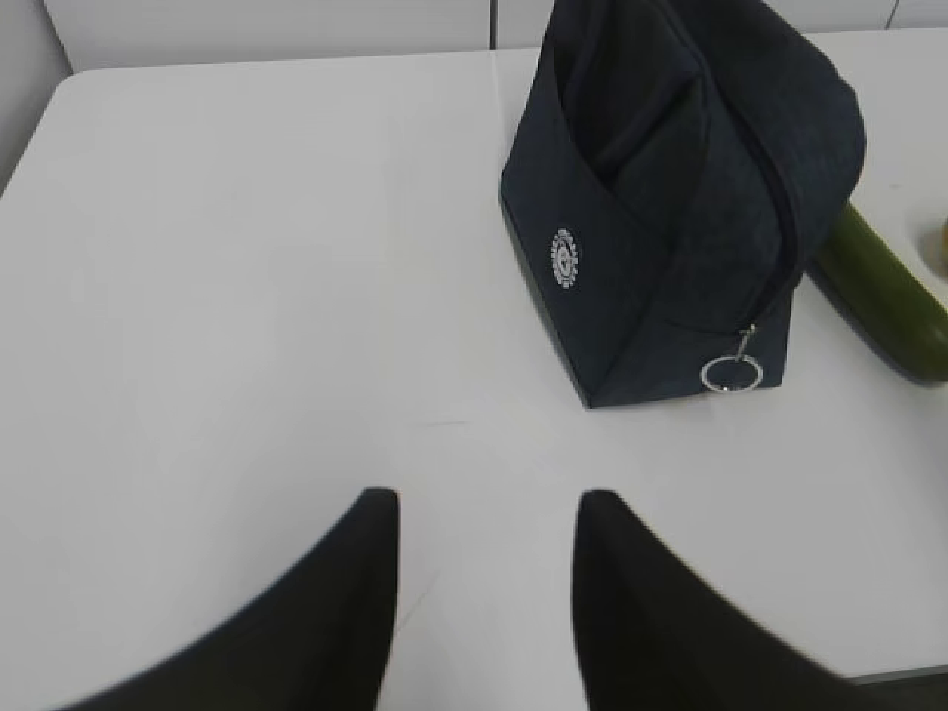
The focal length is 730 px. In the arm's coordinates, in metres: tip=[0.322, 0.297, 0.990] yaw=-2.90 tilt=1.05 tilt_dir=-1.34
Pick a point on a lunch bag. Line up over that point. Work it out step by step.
Lunch bag: pixel (682, 194)
Going straight down, the gripper lands: below the image
Offset right in the image ≈ 0.082 m
Offset up in the image ≈ 0.184 m
Image right, in the arm's axes = (cos(yaw), sin(yaw)) = (cos(-2.90), sin(-2.90)) = (-0.971, -0.239)
Image up, in the arm's axes = (-sin(yaw), cos(yaw)) = (0.239, -0.971)
Move = offset right * image right + offset up * image up = 0.082 * (-0.971, -0.239) + 0.184 * (0.239, -0.971) = (-0.036, -0.198) m
Target = tip + move = (0.322, 0.297) + (-0.036, -0.198) = (0.286, 0.099) m
Distance to move = sqrt((-0.036)^2 + (-0.198)^2) = 0.201 m
Lined up before moving (within 0.02 m)? 0.201 >= 0.02, so no
